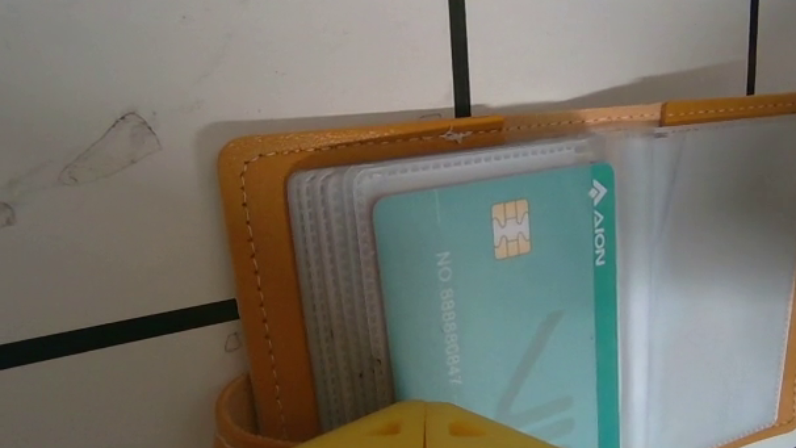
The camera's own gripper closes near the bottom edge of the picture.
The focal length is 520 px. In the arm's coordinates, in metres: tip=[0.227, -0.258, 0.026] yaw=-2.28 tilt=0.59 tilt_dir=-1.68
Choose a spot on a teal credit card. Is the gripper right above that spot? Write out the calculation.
Teal credit card: pixel (497, 267)
Where the gripper would land: (384, 389)
Gap right in the picture ≈ 0.018 m
Gap up in the picture ≈ 0.027 m
Picture right, in the arm's axes = (cos(yaw), sin(yaw)) = (cos(-2.28), sin(-2.28)) = (-0.651, -0.759)
Picture up, in the arm's axes = (-sin(yaw), cos(yaw)) = (0.759, -0.651)
Move = gap right · picture right + gap up · picture up = 0.018 · (-0.651, -0.759) + 0.027 · (0.759, -0.651) = (0.009, -0.031) m
Target = tip + move = (0.227, -0.258) + (0.009, -0.031) = (0.236, -0.289) m
Length of the move = √(0.009² + (-0.031)²) = 0.032 m
Lined up (within 0.02 m)? 0.032 ≥ 0.02, so no
